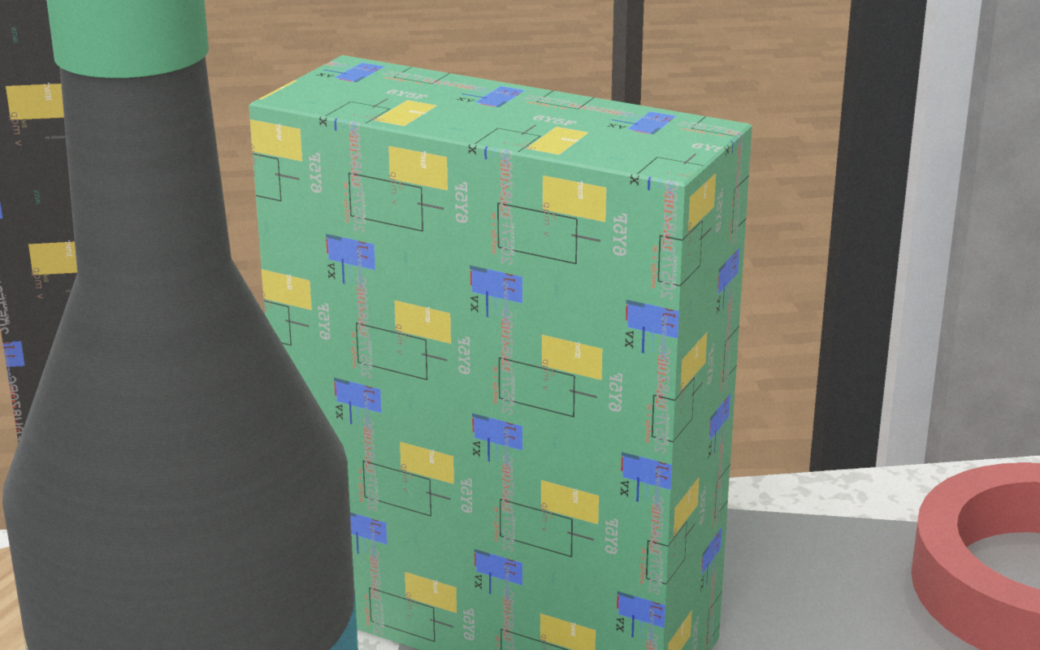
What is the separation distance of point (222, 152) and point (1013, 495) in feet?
10.141

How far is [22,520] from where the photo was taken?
1.190 ft

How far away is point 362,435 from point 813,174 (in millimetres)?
3018

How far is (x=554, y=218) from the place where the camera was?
1.709 feet

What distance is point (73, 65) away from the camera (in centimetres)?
32.9

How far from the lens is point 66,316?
35.9cm

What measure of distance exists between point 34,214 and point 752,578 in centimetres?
139.0

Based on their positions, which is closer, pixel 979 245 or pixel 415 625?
pixel 415 625

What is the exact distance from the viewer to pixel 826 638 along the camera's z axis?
632 mm

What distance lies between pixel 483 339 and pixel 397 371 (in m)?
0.038

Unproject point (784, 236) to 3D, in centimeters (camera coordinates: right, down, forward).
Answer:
(50.0, -16.8, 324.5)

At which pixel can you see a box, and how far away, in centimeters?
[513,348], 54.9 centimeters

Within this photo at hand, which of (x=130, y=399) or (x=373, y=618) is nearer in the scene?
(x=130, y=399)

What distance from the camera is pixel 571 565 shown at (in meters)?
0.575

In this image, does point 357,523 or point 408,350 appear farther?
point 357,523

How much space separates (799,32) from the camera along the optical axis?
4.373 metres

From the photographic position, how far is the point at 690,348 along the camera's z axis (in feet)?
1.742

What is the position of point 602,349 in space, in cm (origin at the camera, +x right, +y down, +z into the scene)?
(2.6, 0.8, 53.3)
